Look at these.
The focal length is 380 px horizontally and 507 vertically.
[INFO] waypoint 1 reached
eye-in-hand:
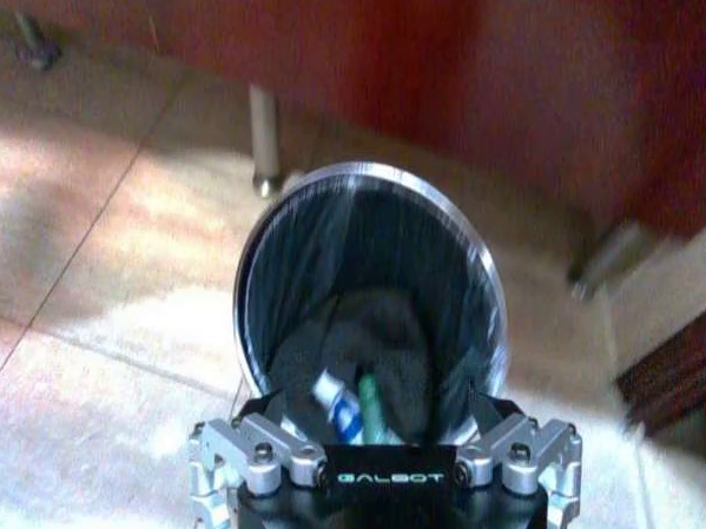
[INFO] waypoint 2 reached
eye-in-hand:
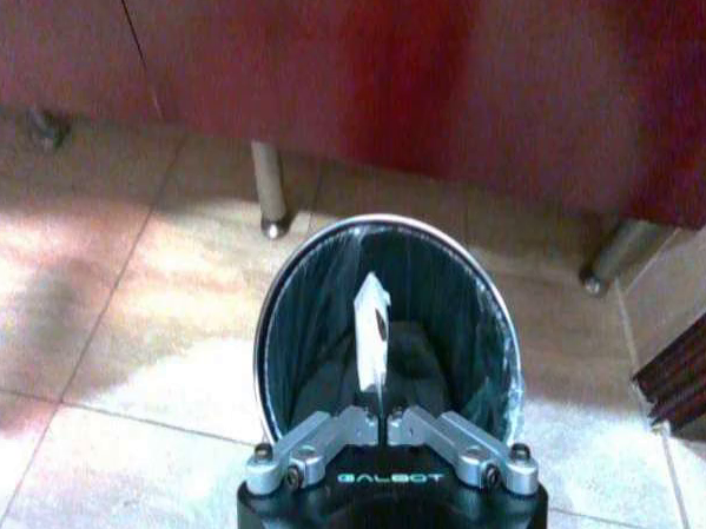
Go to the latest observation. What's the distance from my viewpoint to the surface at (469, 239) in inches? 29.3 inches
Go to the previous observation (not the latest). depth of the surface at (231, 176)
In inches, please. 28.5 inches
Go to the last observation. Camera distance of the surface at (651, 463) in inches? 22.0 inches
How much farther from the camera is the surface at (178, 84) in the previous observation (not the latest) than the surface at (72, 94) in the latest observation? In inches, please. 9.8 inches
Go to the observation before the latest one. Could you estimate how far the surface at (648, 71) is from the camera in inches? 16.2 inches
